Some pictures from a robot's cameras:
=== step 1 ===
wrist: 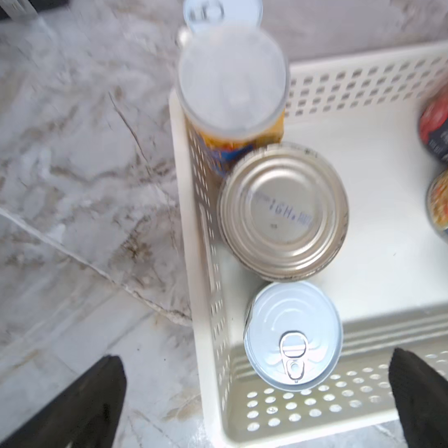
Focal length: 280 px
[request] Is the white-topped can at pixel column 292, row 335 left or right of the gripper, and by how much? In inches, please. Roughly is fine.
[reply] 1in right
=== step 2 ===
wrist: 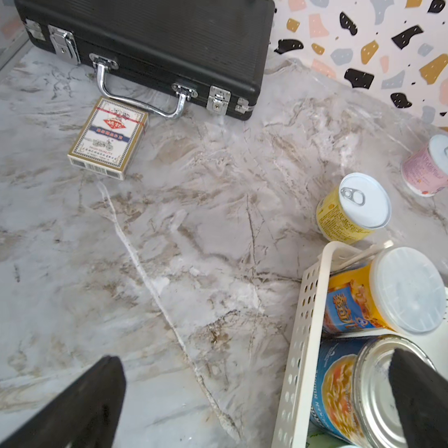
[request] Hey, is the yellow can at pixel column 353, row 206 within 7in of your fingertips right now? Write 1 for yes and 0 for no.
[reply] 0
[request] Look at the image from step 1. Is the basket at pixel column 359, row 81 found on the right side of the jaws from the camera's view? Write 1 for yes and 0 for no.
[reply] 1
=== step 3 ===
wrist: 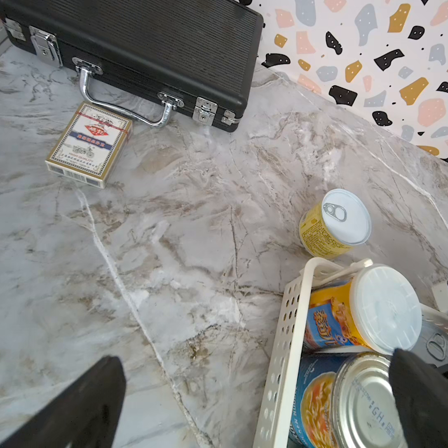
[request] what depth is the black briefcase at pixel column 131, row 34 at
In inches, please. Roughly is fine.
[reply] 14in
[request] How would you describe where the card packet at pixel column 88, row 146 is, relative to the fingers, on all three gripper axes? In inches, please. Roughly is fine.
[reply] 8in left, then 0in up, then 10in forward
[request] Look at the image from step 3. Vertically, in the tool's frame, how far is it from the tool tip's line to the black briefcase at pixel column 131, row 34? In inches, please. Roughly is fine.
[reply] 5in up
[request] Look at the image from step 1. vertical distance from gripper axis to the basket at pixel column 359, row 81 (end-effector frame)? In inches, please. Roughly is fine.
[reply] 3in up
